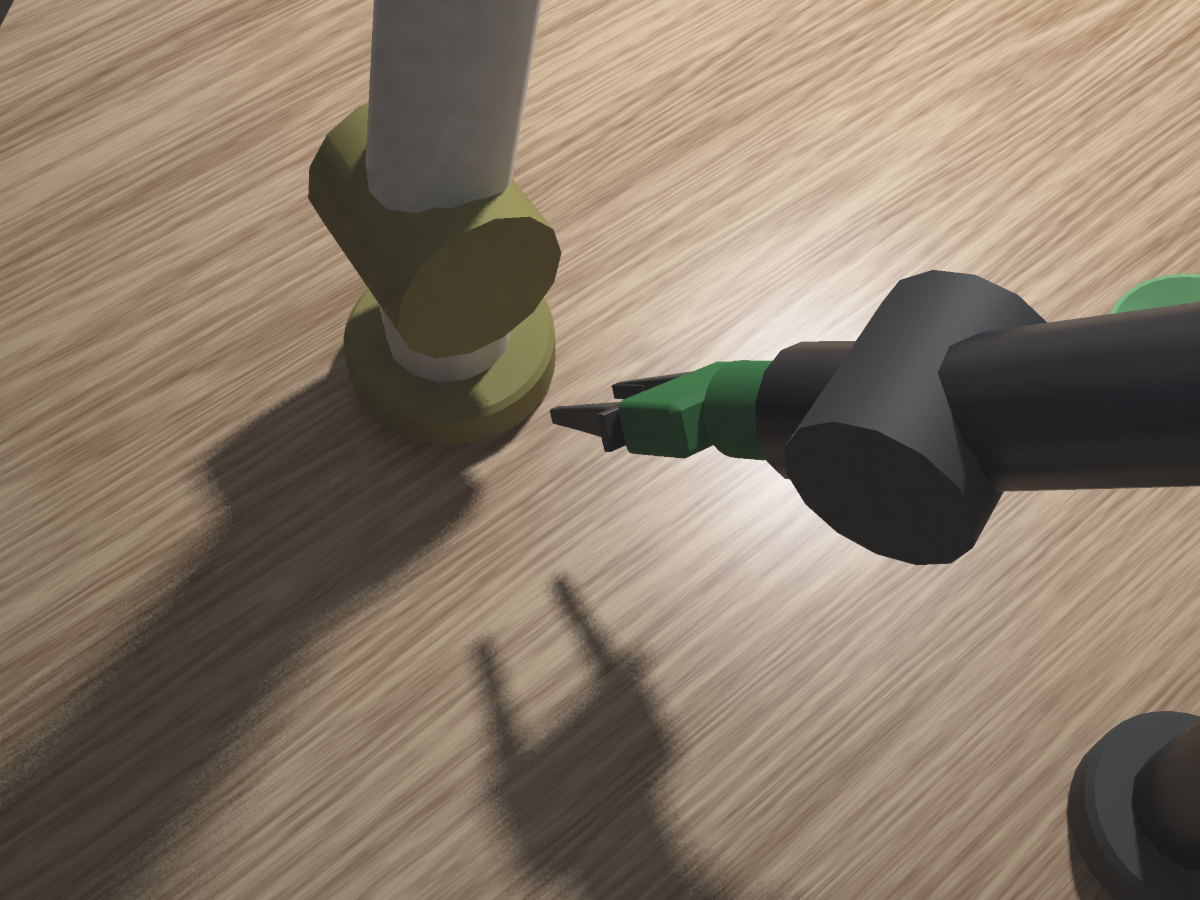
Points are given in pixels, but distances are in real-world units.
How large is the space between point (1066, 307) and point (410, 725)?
55.4 centimetres

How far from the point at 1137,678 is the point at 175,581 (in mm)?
599

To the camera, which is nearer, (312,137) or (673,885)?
(673,885)

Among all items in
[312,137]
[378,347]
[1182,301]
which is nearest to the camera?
[378,347]

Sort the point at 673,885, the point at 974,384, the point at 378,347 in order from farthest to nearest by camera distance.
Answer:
the point at 378,347
the point at 673,885
the point at 974,384

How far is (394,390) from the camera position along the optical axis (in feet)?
2.694

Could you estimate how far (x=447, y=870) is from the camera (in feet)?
2.273

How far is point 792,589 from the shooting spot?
78.7cm

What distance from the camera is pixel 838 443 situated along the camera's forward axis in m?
0.513

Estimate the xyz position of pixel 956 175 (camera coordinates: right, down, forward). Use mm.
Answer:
(281, -216, 979)

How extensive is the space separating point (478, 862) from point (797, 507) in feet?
0.992

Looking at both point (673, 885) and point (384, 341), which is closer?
point (673, 885)

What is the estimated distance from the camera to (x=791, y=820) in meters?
0.710

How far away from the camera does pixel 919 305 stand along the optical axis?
533 millimetres

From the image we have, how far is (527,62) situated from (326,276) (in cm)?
32.0

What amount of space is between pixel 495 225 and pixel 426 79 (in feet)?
0.311

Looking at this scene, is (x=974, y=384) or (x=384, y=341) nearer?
(x=974, y=384)

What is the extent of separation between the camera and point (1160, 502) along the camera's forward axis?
0.824 metres

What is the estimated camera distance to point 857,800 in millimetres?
717

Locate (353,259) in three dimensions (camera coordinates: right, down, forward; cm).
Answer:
(-14.6, -11.3, 73.7)

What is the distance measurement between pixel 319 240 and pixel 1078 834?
65.2 centimetres

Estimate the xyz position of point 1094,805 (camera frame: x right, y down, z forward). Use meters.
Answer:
(0.271, 0.195, 0.682)

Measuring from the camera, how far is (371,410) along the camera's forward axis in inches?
32.98
